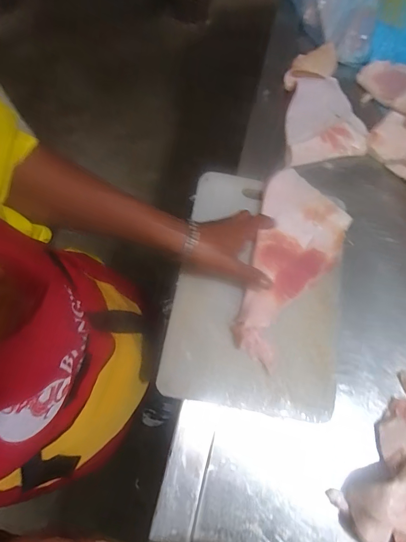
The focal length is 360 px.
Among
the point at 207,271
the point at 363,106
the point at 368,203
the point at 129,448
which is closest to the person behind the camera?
the point at 207,271

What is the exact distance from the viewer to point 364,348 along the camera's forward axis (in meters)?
0.507

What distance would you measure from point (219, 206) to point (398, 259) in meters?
0.295

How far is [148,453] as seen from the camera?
3.868ft

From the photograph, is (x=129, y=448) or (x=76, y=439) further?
(x=129, y=448)

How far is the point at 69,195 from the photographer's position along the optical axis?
0.411 metres

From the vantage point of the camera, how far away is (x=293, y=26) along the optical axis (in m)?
0.717

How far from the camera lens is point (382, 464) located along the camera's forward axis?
1.466 ft

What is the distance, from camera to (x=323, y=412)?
1.551 ft

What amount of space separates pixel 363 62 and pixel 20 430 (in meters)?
0.799

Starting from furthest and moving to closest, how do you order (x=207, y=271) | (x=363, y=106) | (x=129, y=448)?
(x=129, y=448)
(x=363, y=106)
(x=207, y=271)

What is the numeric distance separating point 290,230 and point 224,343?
19.2 cm

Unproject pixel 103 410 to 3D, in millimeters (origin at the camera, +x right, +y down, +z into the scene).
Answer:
(-147, 207, 527)

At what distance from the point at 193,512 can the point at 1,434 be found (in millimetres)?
263

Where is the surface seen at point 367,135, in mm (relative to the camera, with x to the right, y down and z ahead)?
(282, -232, 610)

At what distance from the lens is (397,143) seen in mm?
614

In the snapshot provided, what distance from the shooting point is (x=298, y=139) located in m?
0.626

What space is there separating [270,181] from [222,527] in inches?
18.91

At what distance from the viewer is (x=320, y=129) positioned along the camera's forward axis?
2.037 ft

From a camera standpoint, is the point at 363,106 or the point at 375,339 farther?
the point at 363,106

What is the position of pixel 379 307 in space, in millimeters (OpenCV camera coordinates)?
(263, 55, 531)

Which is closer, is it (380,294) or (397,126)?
(380,294)

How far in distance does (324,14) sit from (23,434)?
836 mm
